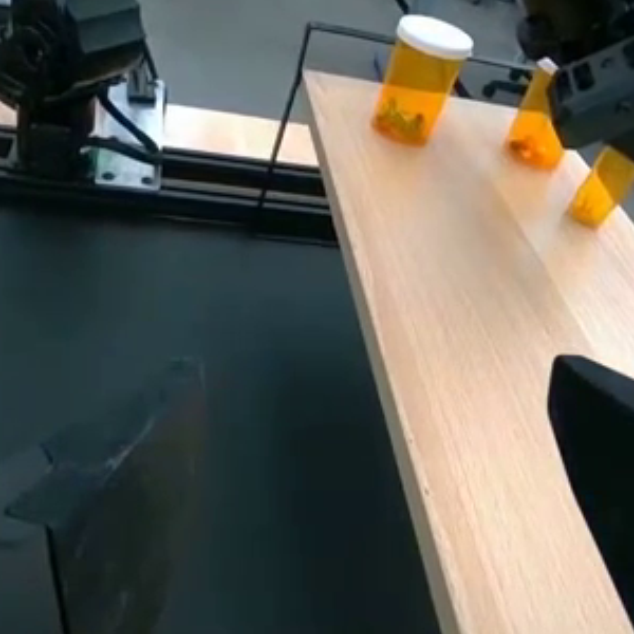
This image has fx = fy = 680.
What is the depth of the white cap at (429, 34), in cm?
39.2
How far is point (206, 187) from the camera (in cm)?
56.4
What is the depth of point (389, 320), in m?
0.293
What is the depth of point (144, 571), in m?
0.079
